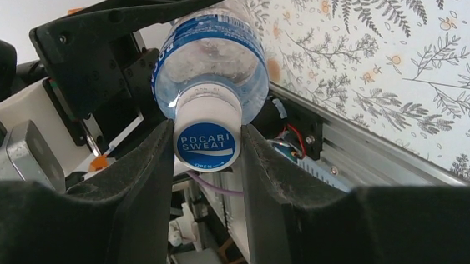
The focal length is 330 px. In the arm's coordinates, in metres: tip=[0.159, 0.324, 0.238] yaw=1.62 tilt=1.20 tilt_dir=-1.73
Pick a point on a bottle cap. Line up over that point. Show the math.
Bottle cap: pixel (206, 130)
Going straight down, the gripper lands: right of the picture
Error right in the picture ≈ 0.011 m (measured parallel to the ground, though from here the point appears left of the landing spot)
Error up in the picture ≈ 0.010 m
Picture right, in the arm's axes = (cos(yaw), sin(yaw)) = (cos(1.62), sin(1.62)) = (-0.049, 0.999)
Picture up, in the arm's axes = (-sin(yaw), cos(yaw)) = (-0.999, -0.049)
Move = error right × picture right + error up × picture up = 0.011 × (-0.049, 0.999) + 0.010 × (-0.999, -0.049) = (-0.011, 0.010) m
Goal = tip + move = (0.159, 0.324) + (-0.011, 0.010) = (0.148, 0.334) m
Distance to move = √((-0.011)² + 0.010²) = 0.015 m
Lined up already (within 0.02 m)? 0.015 < 0.02, so yes
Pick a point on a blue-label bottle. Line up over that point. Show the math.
Blue-label bottle: pixel (210, 57)
Going straight down, the gripper lands: right of the picture
Error right in the picture ≈ -0.028 m
Error up in the picture ≈ 0.017 m
Picture right, in the arm's axes = (cos(yaw), sin(yaw)) = (cos(1.62), sin(1.62)) = (-0.049, 0.999)
Picture up, in the arm's axes = (-sin(yaw), cos(yaw)) = (-0.999, -0.049)
Move = error right × picture right + error up × picture up = -0.028 × (-0.049, 0.999) + 0.017 × (-0.999, -0.049) = (-0.016, -0.029) m
Goal = tip + move = (0.159, 0.324) + (-0.016, -0.029) = (0.143, 0.295) m
Distance to move = √((-0.016)² + (-0.029)²) = 0.033 m
Lined up already (within 0.02 m)? 0.033 ≥ 0.02, so no
